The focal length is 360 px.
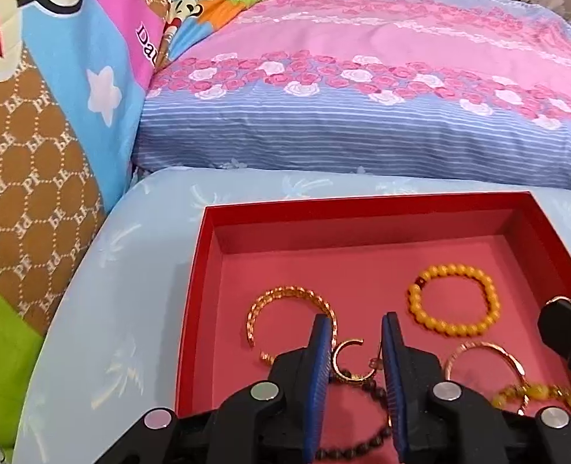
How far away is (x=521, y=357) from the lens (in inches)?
7.22

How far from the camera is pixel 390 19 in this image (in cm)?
56.4

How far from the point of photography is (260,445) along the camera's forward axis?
6.8cm

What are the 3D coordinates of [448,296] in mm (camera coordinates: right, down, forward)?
(111, 45, 223)

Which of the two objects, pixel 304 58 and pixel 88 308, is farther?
pixel 304 58

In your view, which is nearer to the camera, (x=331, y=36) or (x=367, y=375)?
(x=367, y=375)

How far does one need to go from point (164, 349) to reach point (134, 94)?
0.937ft

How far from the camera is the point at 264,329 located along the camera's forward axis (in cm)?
22.4

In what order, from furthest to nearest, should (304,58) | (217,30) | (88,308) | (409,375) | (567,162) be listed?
(217,30)
(304,58)
(567,162)
(88,308)
(409,375)

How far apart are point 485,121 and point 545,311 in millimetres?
286

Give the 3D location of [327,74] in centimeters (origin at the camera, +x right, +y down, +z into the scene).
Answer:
(4.5, -18.7, 39.1)

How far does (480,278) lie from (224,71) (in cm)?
37.4

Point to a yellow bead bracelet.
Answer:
(452, 300)

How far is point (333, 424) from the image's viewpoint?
178mm

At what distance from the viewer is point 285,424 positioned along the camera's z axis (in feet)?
0.239

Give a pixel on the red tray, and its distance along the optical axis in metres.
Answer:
(551, 237), 0.195 metres

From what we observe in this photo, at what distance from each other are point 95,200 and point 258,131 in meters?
0.178

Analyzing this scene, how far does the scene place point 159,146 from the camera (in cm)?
39.0

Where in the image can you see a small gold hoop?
[348, 359]

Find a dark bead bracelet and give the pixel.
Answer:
(354,433)

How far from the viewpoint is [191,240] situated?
0.930 ft

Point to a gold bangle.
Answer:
(290, 303)
